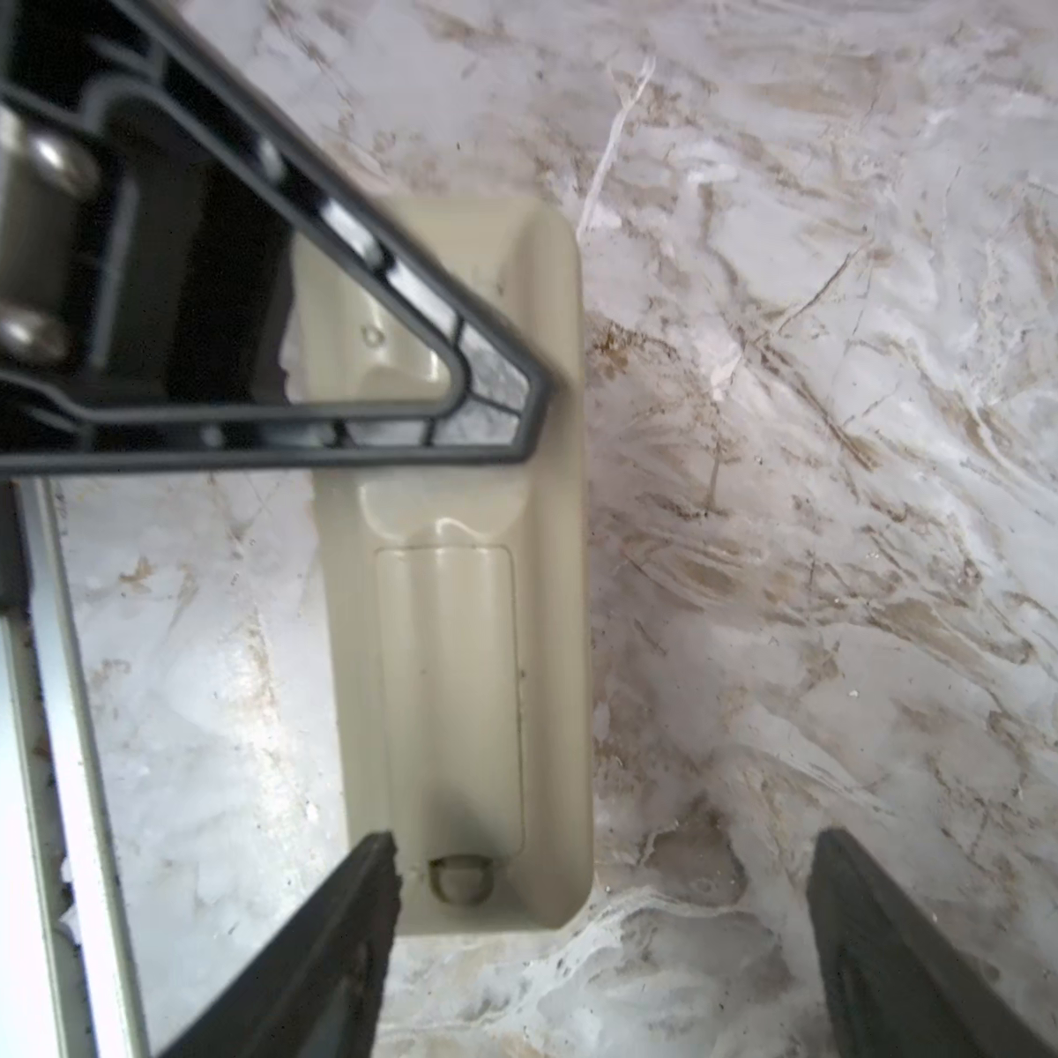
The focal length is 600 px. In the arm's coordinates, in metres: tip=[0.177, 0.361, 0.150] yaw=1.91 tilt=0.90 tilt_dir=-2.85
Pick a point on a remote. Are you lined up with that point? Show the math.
Remote: pixel (450, 642)
Spot straight below the gripper: (592, 854)
Gap right in the image ≈ -0.026 m
Gap up in the image ≈ 0.032 m
Image right, in the arm's axes = (cos(yaw), sin(yaw)) = (cos(1.91), sin(1.91)) = (-0.333, 0.943)
Image up, in the arm's axes = (-sin(yaw), cos(yaw)) = (-0.943, -0.333)
Move = gap right × image right + gap up × image up = -0.026 × (-0.333, 0.943) + 0.032 × (-0.943, -0.333) = (-0.022, -0.035) m
Target = tip + move = (0.177, 0.361) + (-0.022, -0.035) = (0.155, 0.326) m
Length of the move = √((-0.022)² + (-0.035)²) = 0.041 m
Lined up (within 0.02 m)? 0.041 ≥ 0.02, so no
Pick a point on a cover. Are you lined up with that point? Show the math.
Cover: pixel (446, 697)
Spot straight below the gripper: (592, 854)
Gap right in the image ≈ -0.026 m
Gap up in the image ≈ 0.024 m
Image right, in the arm's axes = (cos(yaw), sin(yaw)) = (cos(1.91), sin(1.91)) = (-0.333, 0.943)
Image up, in the arm's axes = (-sin(yaw), cos(yaw)) = (-0.943, -0.333)
Move = gap right × image right + gap up × image up = -0.026 × (-0.333, 0.943) + 0.024 × (-0.943, -0.333) = (-0.014, -0.033) m
Target = tip + move = (0.177, 0.361) + (-0.014, -0.033) = (0.163, 0.328) m
Length of the move = √((-0.014)² + (-0.033)²) = 0.036 m
Lined up (within 0.02 m)? 0.036 ≥ 0.02, so no
